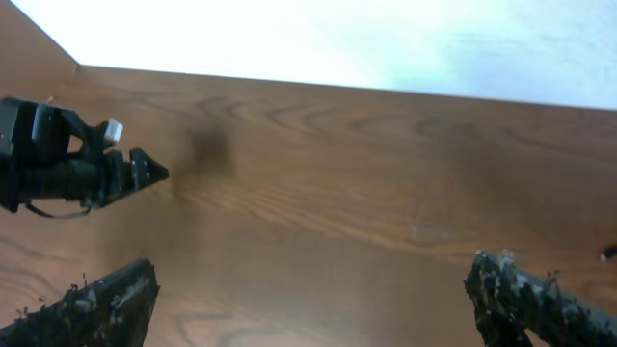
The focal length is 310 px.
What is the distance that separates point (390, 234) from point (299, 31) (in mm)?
434

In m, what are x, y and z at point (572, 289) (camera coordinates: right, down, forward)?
(0.401, 0.177, 0.466)

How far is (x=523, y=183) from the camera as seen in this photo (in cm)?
55.1

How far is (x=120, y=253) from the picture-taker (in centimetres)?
66.2

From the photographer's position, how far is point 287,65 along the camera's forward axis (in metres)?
0.727

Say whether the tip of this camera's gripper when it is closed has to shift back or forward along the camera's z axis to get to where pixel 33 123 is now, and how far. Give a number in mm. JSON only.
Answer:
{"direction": "forward", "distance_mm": 278}

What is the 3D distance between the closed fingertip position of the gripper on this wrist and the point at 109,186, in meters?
0.475

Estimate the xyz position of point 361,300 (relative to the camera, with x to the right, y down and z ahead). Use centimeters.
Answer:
(9.3, 21.4, 52.2)

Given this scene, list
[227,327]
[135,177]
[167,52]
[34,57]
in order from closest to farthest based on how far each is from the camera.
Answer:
[135,177] → [227,327] → [167,52] → [34,57]

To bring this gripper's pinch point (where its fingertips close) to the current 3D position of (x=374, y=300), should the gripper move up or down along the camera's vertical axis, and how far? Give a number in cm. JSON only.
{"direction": "down", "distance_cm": 17.8}

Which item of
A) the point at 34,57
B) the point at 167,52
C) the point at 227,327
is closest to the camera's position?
the point at 227,327

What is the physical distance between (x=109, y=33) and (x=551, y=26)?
0.963 m

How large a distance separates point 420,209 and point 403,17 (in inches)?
13.37

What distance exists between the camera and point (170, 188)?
71.3 centimetres

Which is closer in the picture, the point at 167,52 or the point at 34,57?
the point at 167,52

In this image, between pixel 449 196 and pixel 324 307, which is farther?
pixel 449 196

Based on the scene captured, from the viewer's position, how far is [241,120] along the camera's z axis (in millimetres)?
759

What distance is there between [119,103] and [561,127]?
1.067m

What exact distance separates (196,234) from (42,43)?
30.27 inches

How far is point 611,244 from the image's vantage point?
48.2 cm

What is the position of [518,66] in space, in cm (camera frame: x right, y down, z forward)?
(38.4, -19.0, 56.0)

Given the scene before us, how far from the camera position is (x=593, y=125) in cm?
57.0

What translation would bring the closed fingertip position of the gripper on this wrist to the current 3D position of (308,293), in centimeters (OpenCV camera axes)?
(0.4, 17.7, 45.0)

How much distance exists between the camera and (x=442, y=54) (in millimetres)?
581

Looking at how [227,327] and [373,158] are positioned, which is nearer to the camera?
[227,327]

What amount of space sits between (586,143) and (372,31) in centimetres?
43.7

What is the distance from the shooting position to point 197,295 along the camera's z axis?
586 mm
